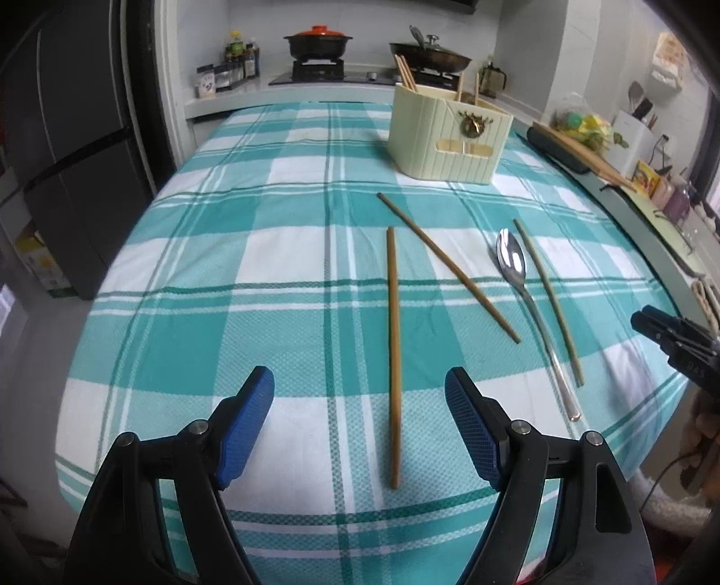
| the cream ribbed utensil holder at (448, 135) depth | 12.1 inches |
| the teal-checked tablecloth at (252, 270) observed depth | 9.0 inches |
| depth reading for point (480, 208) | 12.8 inches |
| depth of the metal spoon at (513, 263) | 9.4 inches |
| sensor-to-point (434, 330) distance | 8.0 inches |
